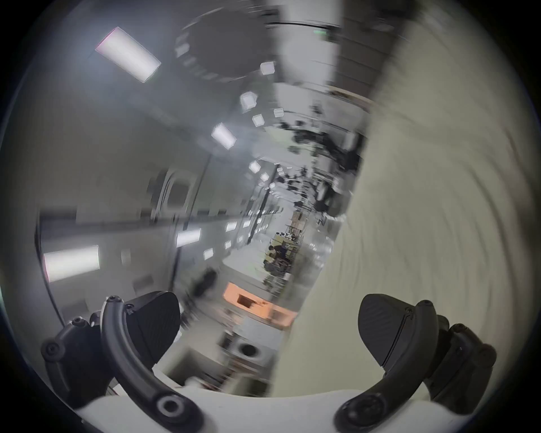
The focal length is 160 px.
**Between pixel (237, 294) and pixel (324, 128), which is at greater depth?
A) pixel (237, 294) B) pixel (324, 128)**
A

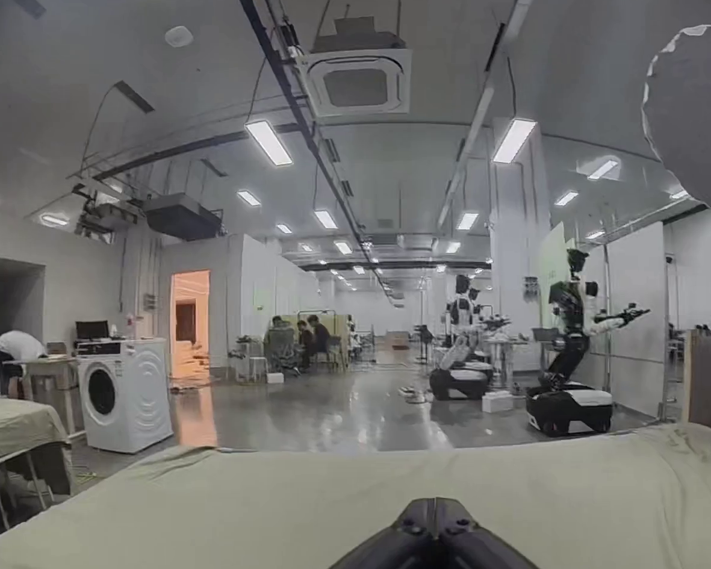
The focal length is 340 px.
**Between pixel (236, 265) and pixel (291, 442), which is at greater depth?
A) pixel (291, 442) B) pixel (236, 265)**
B

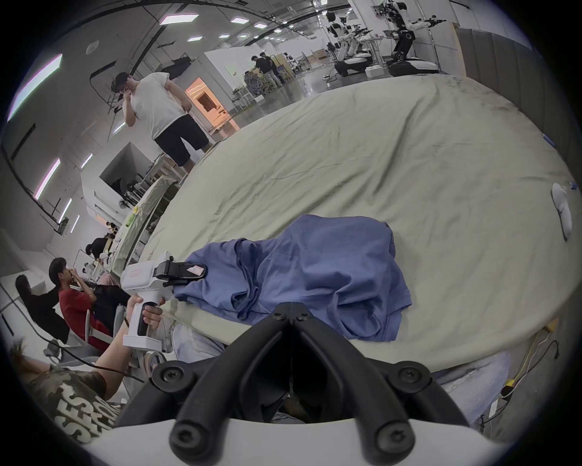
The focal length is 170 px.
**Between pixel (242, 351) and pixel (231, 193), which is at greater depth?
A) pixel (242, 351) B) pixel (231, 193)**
B

